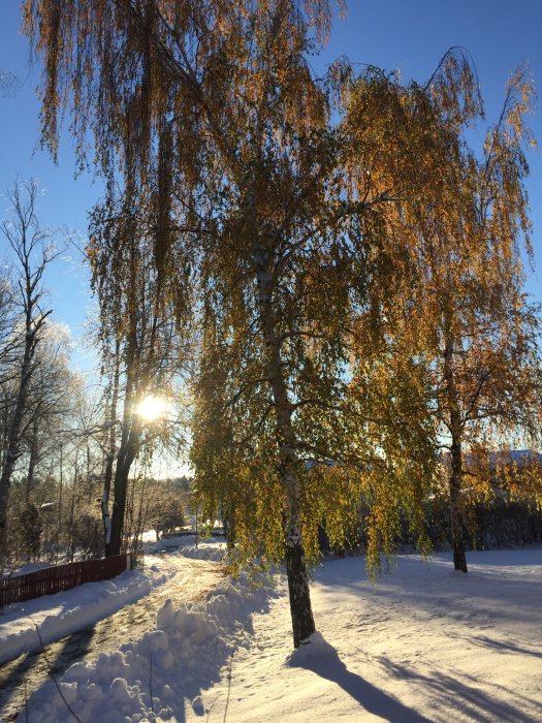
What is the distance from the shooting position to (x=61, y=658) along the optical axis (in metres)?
8.54

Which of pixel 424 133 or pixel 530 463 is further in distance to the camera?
pixel 530 463

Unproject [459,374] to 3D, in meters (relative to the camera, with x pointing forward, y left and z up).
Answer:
(10.65, -4.10, -0.28)

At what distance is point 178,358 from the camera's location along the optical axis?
7.51 meters

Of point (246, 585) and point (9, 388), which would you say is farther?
point (9, 388)

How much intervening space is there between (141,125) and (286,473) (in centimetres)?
476

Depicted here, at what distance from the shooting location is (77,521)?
23.6 m

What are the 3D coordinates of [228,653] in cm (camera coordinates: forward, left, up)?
(797, 69, -473)

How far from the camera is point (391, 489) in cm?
579

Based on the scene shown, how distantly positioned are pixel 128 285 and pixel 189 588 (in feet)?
38.5

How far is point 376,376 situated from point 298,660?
4009 mm

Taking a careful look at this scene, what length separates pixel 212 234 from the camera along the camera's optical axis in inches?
249

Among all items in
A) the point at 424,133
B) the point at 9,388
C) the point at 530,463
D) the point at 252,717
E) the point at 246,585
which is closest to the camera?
the point at 252,717

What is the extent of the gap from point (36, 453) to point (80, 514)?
22.2 ft

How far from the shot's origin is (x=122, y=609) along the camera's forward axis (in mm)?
12711

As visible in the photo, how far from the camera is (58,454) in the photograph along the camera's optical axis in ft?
111

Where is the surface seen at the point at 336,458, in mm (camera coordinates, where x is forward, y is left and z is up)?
(6027, -798, -1185)

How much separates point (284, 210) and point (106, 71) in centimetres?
282

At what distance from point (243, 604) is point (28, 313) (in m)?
12.1

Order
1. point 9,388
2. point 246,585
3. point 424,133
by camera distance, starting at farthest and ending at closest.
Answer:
1. point 9,388
2. point 246,585
3. point 424,133

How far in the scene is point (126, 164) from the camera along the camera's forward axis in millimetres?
6094

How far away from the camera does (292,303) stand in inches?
238

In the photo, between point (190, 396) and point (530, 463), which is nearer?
point (190, 396)
